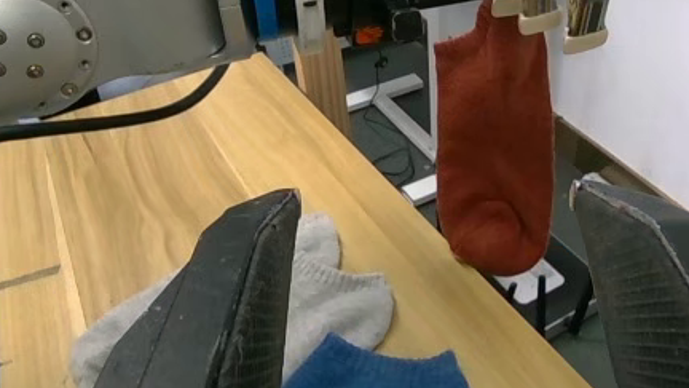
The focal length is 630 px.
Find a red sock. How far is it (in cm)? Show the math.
Location: (496, 120)
Edge pixels: (438, 138), (552, 137)
Size in pixels = sqrt((552 - 438)^2 + (138 - 137)^2) = 114 px
True size ≈ 6.7 cm
Depth = focal length * true size / size in pixels = 630 * 6.7 / 114 = 37.0 cm
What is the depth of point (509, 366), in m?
0.357
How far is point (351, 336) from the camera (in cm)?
37.0
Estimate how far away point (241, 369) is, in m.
0.066
